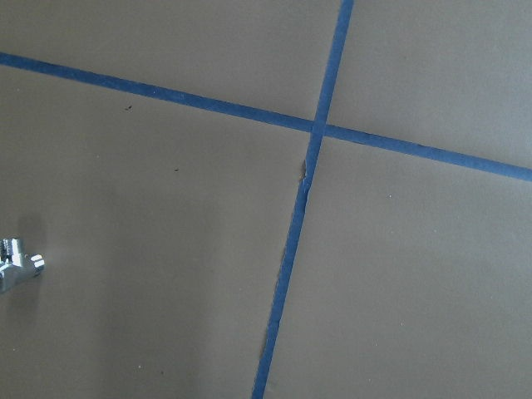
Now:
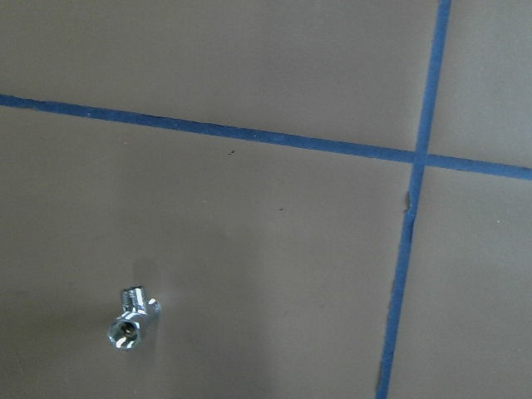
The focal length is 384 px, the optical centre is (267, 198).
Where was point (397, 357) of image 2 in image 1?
[284, 326]
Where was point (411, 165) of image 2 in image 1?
[310, 134]
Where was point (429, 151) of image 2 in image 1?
[328, 122]
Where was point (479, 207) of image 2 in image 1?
[373, 181]
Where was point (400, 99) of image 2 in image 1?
[302, 67]
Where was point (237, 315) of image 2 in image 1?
[125, 276]
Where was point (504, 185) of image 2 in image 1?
[399, 161]
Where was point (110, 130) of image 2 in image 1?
[2, 75]
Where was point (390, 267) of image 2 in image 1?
[282, 235]
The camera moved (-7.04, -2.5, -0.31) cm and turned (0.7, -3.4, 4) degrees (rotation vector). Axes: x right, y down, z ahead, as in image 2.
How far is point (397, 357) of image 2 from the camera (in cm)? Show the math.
In image 1: (284, 326)
Lens distortion: small
Corrected for the turn = (284, 326) rotated by (-0.7, 3.4, -4) degrees = (316, 330)
Parallax in x = 316 − 397 = -81 px
Pixels from centre = 316 − 267 = 49 px
Depth = (focal length × move right − pixels from centre × move ahead) / parallax = (384 × (-7.04) − 49 × (-0.31)) / (-81) = (-2703.36 − (-15.19)) / (-81) = -2688.17 / (-81) = 33.2 cm
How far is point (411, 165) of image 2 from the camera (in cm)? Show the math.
In image 1: (310, 134)
Lens distortion: small
Corrected for the turn = (310, 134) rotated by (-0.7, 3.4, -4) degrees = (329, 135)
Parallax in x = 329 − 411 = -82 px
Pixels from centre = 329 − 267 = 62 px
Depth = (focal length × move right − pixels from centre × move ahead) / parallax = (384 × (-7.04) − 62 × (-0.31)) / (-82) = (-2703.36 − (-19.22)) / (-82) = -2684.14 / (-82) = 32.7 cm
